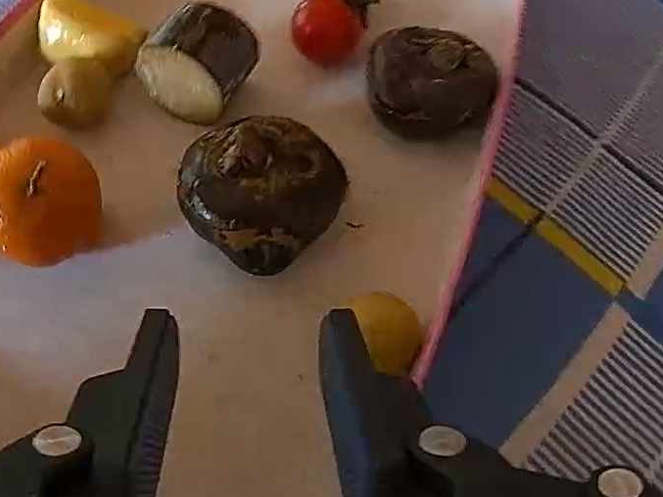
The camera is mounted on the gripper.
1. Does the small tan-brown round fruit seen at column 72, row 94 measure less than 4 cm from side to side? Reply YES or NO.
YES
